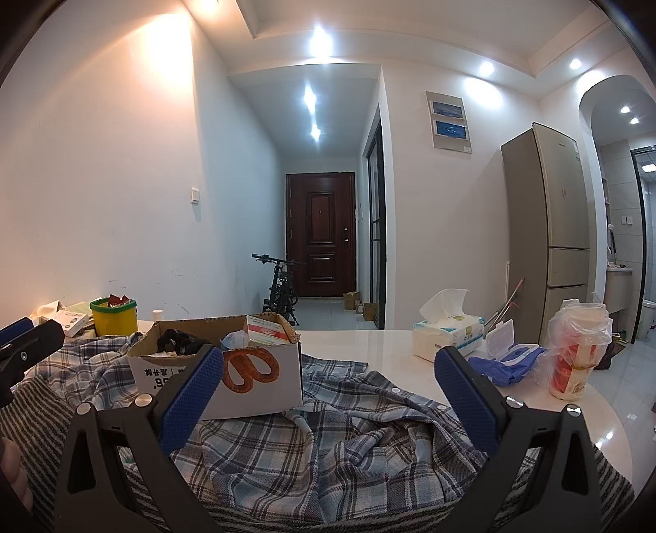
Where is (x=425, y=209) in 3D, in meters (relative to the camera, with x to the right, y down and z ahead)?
(0.661, -0.432, 1.559)

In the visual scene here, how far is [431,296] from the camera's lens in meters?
1.620

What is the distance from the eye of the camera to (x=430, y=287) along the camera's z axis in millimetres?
1612

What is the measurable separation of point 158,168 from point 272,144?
2522 mm

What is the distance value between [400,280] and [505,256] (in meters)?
0.891

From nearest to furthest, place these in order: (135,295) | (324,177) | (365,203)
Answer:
(135,295), (365,203), (324,177)

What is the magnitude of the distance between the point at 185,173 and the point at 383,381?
1.462 meters

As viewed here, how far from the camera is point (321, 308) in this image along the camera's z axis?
12.120 ft

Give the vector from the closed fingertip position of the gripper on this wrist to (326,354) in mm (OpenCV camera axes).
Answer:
(-1, 122, 350)

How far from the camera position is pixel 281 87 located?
1.848m

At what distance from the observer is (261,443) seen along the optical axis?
0.224m

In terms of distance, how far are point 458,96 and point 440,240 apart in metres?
1.235

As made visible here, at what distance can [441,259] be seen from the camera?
1.589 meters

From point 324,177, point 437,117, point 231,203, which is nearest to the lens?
point 437,117

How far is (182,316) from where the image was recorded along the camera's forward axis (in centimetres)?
124.7

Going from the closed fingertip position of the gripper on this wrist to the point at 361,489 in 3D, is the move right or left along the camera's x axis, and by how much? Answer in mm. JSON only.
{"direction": "right", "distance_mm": 28}

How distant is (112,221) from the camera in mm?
709

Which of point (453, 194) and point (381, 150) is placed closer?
point (453, 194)

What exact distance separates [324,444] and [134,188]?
116.9 cm

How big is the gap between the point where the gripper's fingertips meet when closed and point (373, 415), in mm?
174

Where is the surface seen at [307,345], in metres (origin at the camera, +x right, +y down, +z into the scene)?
(-0.041, 0.153, 0.525)

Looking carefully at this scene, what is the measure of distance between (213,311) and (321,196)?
10.118ft

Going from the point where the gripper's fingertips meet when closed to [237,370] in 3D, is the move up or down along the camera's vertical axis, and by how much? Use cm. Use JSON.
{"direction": "down", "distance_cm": 7.1}

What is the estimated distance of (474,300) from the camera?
160.8 centimetres

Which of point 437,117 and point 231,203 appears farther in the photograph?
point 231,203

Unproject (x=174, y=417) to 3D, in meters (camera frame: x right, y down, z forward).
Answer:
(-0.046, 0.044, 0.057)
